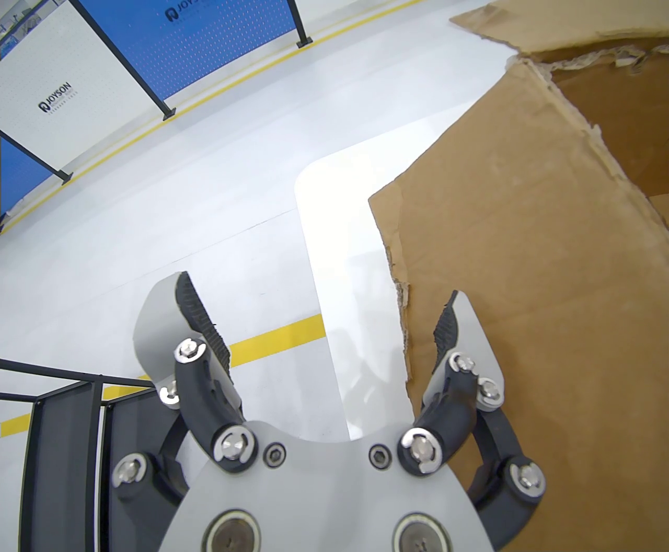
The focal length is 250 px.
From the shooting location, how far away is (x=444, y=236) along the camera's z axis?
149 mm

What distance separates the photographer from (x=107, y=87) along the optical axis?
2012mm

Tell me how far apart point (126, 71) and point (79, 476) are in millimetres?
2906

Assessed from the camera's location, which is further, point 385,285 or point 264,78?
point 264,78

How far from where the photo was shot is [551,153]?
10.7cm

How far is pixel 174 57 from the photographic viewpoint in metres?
1.987

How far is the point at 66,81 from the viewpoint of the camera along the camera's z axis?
1.870 m

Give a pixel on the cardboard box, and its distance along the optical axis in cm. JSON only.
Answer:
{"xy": [522, 293], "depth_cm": 11.1}

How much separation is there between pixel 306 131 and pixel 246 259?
2.964 feet

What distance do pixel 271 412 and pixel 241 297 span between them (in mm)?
516

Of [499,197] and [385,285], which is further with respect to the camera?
[385,285]

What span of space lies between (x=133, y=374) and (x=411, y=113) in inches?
76.47

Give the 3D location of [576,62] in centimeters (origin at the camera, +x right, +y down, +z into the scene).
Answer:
(14.3, -12.5, 12.2)

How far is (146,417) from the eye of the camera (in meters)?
0.902

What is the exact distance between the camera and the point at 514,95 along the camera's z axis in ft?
0.405

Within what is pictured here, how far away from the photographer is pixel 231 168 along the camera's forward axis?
1593 mm

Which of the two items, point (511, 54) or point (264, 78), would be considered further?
point (264, 78)

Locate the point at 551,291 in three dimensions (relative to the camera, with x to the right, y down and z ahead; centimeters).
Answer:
(9.6, 0.4, 10.2)
